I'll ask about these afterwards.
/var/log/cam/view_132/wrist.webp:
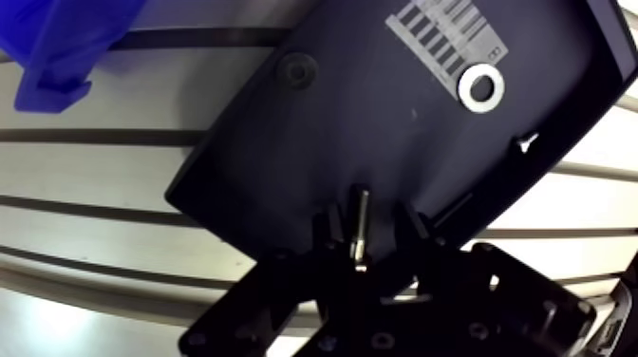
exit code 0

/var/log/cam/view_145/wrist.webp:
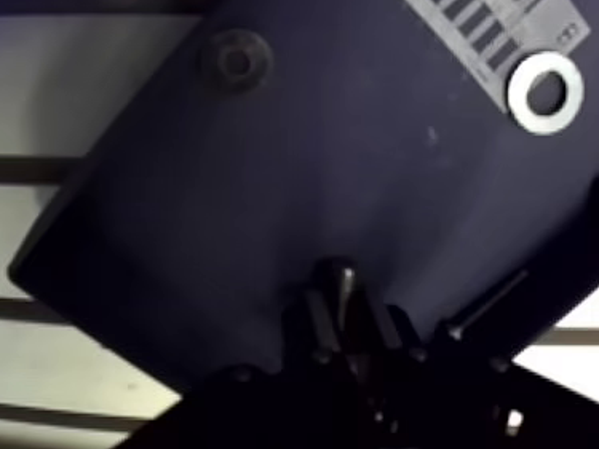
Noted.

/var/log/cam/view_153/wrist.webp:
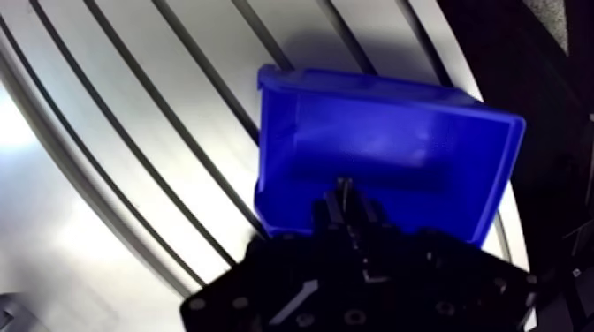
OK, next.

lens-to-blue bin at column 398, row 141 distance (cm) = 25.9
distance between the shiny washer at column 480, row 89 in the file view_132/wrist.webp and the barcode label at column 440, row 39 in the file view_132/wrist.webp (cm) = 3.1
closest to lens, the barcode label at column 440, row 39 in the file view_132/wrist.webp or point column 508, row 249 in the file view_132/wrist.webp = barcode label at column 440, row 39 in the file view_132/wrist.webp
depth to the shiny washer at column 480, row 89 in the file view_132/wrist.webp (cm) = 15.1
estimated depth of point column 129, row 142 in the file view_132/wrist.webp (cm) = 17.5
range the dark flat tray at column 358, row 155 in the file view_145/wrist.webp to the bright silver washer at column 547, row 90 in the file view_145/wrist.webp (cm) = 5.7
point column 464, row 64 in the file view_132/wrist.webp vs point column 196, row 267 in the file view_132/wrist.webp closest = point column 464, row 64 in the file view_132/wrist.webp
